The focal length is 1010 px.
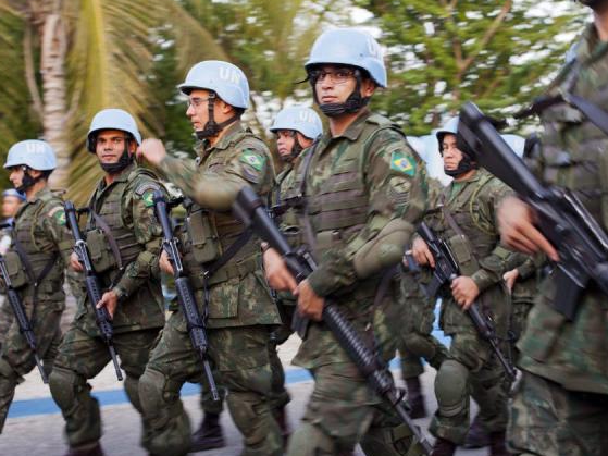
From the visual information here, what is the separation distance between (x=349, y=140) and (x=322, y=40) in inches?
19.5

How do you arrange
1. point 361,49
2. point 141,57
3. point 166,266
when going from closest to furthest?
point 361,49 < point 166,266 < point 141,57

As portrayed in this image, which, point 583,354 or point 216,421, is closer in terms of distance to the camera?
point 583,354

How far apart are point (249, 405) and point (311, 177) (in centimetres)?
126

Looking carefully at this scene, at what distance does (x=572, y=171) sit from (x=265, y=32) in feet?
28.2

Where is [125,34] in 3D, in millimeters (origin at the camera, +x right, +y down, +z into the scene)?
(-1729, -1884, 9954)

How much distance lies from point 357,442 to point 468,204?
3.10 m

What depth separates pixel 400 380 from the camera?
9.10m

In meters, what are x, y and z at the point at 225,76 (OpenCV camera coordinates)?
(-0.40, -0.78, 5.23)

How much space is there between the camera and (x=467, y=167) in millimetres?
6839

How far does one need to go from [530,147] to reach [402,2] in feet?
34.2

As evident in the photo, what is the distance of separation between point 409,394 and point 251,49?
499 centimetres

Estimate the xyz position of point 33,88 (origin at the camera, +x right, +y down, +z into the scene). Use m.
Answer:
(-2.94, -1.52, 11.22)

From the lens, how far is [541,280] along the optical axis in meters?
2.93

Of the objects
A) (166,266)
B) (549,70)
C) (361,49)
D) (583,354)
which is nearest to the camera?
(583,354)

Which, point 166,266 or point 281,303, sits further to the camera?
point 281,303

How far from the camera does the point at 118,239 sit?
239 inches

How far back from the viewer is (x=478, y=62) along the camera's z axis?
13317 millimetres

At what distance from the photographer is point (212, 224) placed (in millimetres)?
5091

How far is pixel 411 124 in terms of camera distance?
515 inches

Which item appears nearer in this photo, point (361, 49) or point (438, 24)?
point (361, 49)

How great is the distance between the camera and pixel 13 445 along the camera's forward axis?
7165 millimetres

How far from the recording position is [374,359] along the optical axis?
3.83 metres
